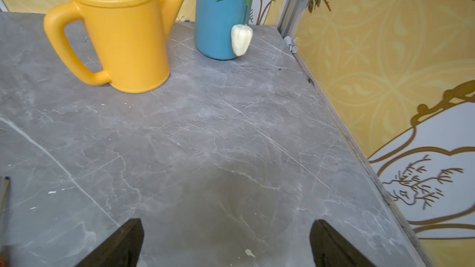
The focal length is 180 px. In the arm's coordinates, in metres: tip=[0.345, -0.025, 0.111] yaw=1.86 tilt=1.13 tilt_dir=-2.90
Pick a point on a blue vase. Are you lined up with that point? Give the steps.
Blue vase: pixel (218, 11)
Spot straight below the gripper: (209, 251)
Gap right in the picture ≈ -0.004 m
Gap up in the picture ≈ 0.280 m
Picture right, in the arm's axes = (cos(yaw), sin(yaw)) = (cos(1.86), sin(1.86)) = (-0.285, 0.958)
Picture up, in the arm's axes = (-sin(yaw), cos(yaw)) = (-0.958, -0.285)
Move = gap right × picture right + gap up × picture up = -0.004 × (-0.285, 0.958) + 0.280 × (-0.958, -0.285) = (-0.267, -0.084) m
Target = tip + move = (0.345, -0.025) + (-0.267, -0.084) = (0.078, -0.109) m
Length of the move = √((-0.267)² + (-0.084)²) = 0.280 m
Lined up (within 0.02 m)? 0.280 ≥ 0.02, so no
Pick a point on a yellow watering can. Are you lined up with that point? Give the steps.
Yellow watering can: pixel (123, 30)
Spot straight below the gripper: (209, 251)
Gap right in the picture ≈ -0.112 m
Gap up in the picture ≈ 0.186 m
Picture right, in the arm's axes = (cos(yaw), sin(yaw)) = (cos(1.86), sin(1.86)) = (-0.285, 0.958)
Picture up, in the arm's axes = (-sin(yaw), cos(yaw)) = (-0.958, -0.285)
Move = gap right × picture right + gap up × picture up = -0.112 × (-0.285, 0.958) + 0.186 × (-0.958, -0.285) = (-0.146, -0.160) m
Target = tip + move = (0.345, -0.025) + (-0.146, -0.160) = (0.199, -0.185) m
Length of the move = √((-0.146)² + (-0.160)²) = 0.217 m
Lined up (within 0.02 m)? 0.217 ≥ 0.02, so no
